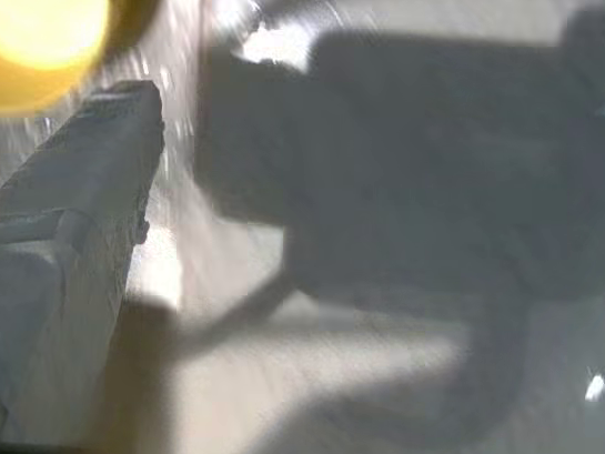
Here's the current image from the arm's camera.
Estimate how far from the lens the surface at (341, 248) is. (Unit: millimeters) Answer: 334 millimeters.
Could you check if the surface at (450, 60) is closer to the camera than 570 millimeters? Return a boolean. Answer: True
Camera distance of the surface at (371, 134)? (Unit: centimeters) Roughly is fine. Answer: 32 centimeters.
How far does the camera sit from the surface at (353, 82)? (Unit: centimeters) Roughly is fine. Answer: 32 centimeters.
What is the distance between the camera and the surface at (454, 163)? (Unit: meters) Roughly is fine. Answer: 0.31 meters.
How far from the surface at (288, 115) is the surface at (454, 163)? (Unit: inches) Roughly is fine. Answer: 3 inches.
